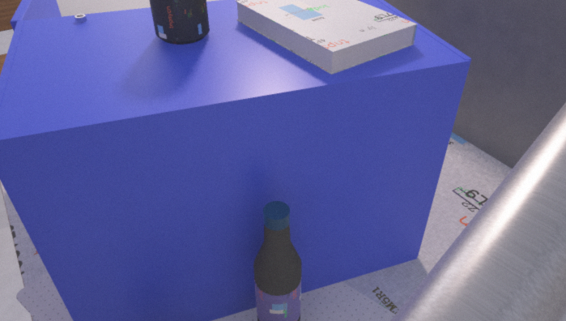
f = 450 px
The point at x=199, y=268 and the point at x=405, y=1: which of them is farther from the lens? Answer: the point at x=405, y=1
The book @ x=325, y=26 and the point at x=394, y=237: which of them is farther from the lens? Answer: the point at x=394, y=237
Looking at this photo, is the bottle @ x=278, y=276 farther from the camera than the point at x=380, y=314? Write 1 for yes and 0 for no. Answer: 0
In this image, which is closer: the point at x=95, y=291 or the point at x=503, y=207? Answer: the point at x=503, y=207
Work out how far the book @ x=325, y=26 is from the point at x=199, y=268. Answer: 33.9 centimeters
Need depth of the point at x=151, y=313 from the camera. Answer: 60.2 centimeters
Calculate the distance from the bottle @ x=278, y=276 to the point at x=95, y=291. Answer: 21.8 centimeters
How far is the point at x=380, y=314 from the point at x=151, y=313? Answer: 32.3 centimeters
